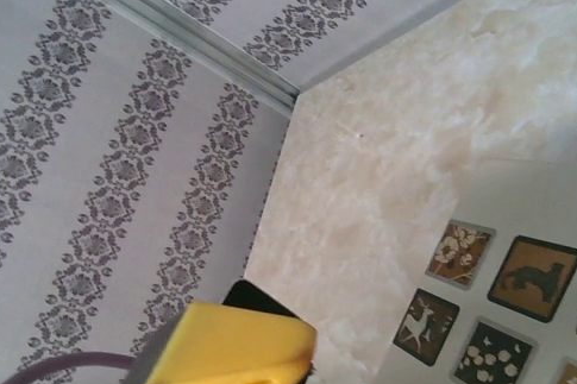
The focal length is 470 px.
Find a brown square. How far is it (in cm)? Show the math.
Location: (538, 269)
Endpoints: (518, 311), (550, 242)
Apparent size = √((550 − 518)² + (311 − 242)²) = 76 px
Physical size ≈ 3.8 cm
Distance = focal length × physical size ÷ apparent size = 470 × 3.8 ÷ 76 = 23.5 cm
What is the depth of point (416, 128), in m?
0.49
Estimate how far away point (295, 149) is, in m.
0.71
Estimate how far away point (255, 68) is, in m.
0.79
